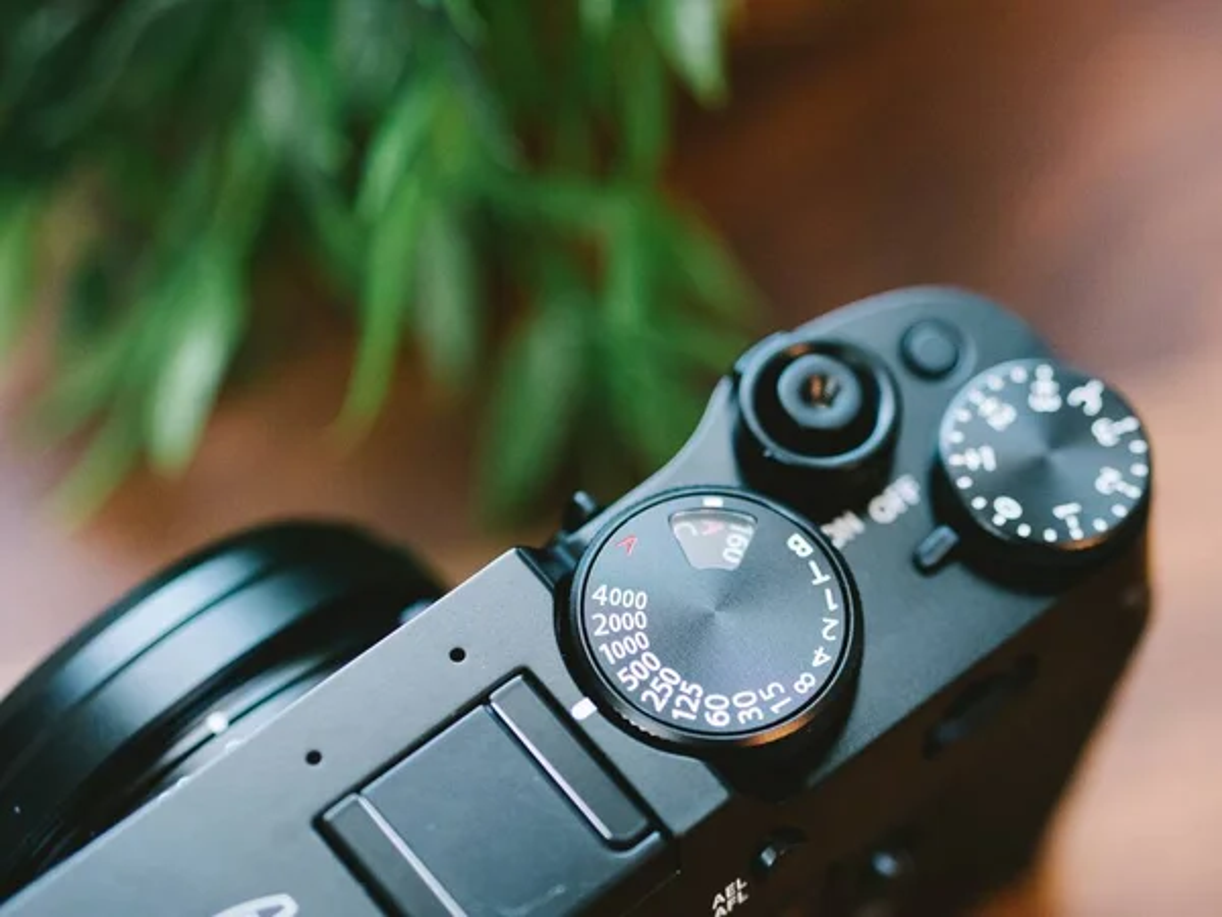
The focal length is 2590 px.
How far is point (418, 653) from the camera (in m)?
0.198
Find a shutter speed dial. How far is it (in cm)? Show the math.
Position in the image: (715, 622)
Opposite edges: (575, 577), (854, 665)
Span in pixels = √((854 - 575)² + (665 - 577)²) = 293 px
Real span ≈ 2.2 cm
Depth = focal length × real span / span in pixels = 2590 × 2.2 / 293 = 19.4 cm
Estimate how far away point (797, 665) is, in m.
0.197
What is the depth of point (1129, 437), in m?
0.206
